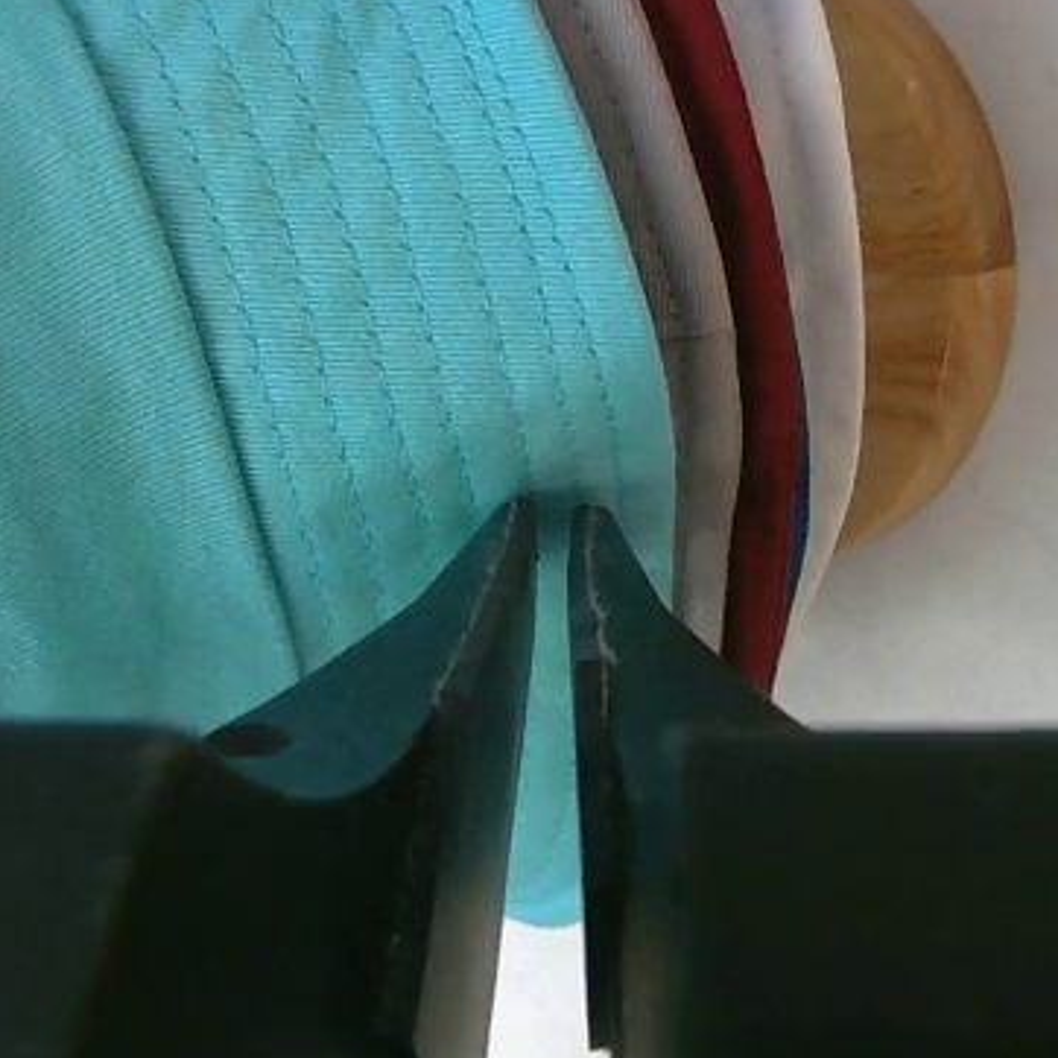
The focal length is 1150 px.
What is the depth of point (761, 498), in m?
0.145
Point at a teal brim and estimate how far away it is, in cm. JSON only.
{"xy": [366, 211], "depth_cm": 13.2}
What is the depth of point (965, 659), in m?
0.267
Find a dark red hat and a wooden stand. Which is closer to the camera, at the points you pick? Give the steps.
Dark red hat: at (688, 65), depth ≈ 13.4 cm
Wooden stand: at (922, 241), depth ≈ 22.3 cm
Compare the depths: 13.4 < 22.3
Closer to the camera: dark red hat
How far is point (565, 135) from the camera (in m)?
0.130
